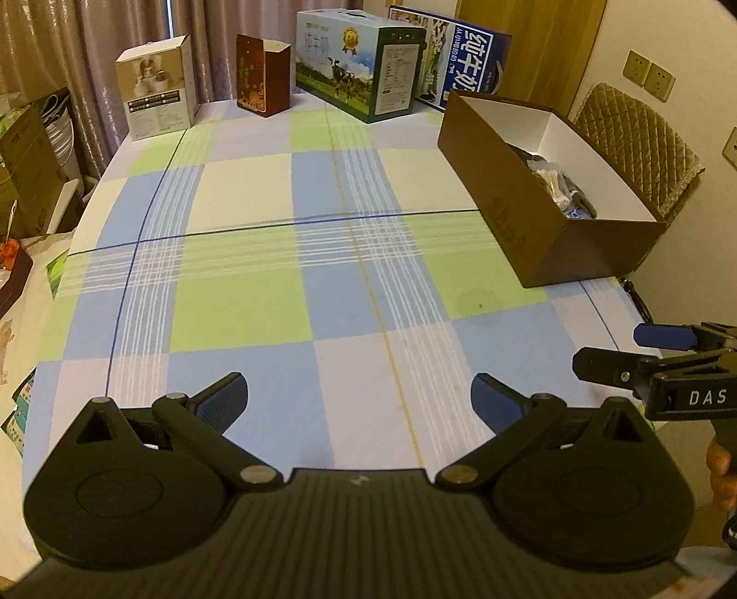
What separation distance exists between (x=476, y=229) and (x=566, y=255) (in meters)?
0.135

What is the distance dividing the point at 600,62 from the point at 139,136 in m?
1.204

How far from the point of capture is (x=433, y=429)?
10.85 inches

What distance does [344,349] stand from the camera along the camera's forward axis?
0.317 metres

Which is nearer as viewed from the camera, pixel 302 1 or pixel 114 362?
pixel 114 362

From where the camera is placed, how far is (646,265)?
0.719 meters

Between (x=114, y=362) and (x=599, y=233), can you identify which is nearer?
(x=114, y=362)

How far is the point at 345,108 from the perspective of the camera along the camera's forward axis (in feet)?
2.014

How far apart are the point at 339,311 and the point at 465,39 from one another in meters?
0.592

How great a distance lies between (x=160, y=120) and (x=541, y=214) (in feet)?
2.115

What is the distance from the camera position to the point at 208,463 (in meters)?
0.063

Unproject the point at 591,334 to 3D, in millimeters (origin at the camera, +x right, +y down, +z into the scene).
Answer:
(280, 48, 352)

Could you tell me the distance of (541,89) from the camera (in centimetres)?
76.6

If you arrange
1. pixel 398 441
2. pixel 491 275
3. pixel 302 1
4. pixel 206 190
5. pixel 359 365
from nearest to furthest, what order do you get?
1. pixel 398 441
2. pixel 359 365
3. pixel 491 275
4. pixel 206 190
5. pixel 302 1

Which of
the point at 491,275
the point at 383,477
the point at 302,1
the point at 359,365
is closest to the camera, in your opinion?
the point at 383,477

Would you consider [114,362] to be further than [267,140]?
No

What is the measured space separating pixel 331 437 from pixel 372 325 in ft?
0.387

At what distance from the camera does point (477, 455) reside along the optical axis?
6.6 centimetres

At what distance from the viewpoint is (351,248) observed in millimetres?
397

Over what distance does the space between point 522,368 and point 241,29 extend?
1.488 meters

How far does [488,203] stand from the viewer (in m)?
0.438

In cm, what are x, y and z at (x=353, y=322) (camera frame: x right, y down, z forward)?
(-1.0, 2.7, 33.5)

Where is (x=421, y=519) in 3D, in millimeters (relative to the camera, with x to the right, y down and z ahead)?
(10, 38, 49)
